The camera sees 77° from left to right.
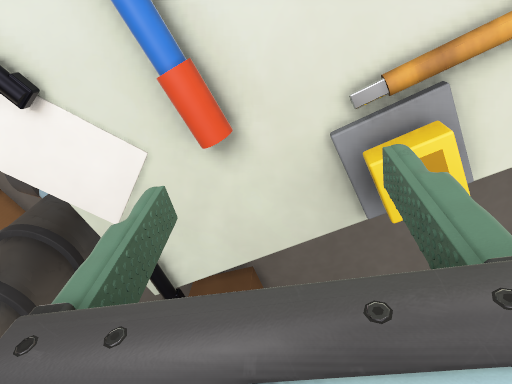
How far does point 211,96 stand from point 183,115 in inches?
0.95

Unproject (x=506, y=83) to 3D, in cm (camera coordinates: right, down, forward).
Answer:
(17.5, -7.6, 22.5)

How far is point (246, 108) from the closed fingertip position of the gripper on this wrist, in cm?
11.5

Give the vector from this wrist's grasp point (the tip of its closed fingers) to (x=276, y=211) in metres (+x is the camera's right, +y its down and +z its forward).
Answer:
(0.011, 0.021, 0.142)

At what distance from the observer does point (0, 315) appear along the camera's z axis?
427 mm

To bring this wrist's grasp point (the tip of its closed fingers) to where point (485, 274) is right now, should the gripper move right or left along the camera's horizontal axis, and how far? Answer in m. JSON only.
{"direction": "right", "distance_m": 0.034}

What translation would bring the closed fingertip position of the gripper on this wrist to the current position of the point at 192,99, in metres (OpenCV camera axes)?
(-0.051, -0.060, 0.069)

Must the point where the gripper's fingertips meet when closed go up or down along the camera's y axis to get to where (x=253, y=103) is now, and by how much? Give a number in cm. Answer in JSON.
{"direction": "up", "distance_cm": 6.5}

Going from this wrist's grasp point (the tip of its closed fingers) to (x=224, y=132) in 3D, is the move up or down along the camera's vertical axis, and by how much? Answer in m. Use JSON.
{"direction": "up", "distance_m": 0.040}

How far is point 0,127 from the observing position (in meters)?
0.272

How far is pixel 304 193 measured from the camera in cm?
28.3

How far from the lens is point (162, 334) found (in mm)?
62

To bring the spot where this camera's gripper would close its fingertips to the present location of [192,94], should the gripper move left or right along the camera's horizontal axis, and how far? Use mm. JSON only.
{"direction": "left", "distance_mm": 51}

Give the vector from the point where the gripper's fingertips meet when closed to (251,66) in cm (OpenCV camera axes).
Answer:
(-1.1, -8.8, 8.1)

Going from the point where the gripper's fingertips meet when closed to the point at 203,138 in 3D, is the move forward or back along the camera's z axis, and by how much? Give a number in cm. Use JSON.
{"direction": "forward", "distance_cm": 8.2}

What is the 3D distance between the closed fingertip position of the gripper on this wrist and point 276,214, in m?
0.146

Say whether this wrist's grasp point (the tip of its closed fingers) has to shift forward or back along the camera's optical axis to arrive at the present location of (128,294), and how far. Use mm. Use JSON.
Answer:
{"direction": "back", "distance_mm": 39}

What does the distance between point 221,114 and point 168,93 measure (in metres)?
0.039

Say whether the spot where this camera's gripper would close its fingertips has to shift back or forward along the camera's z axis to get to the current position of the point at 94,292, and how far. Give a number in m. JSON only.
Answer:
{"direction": "back", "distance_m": 0.054}

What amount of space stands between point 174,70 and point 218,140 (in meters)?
0.055
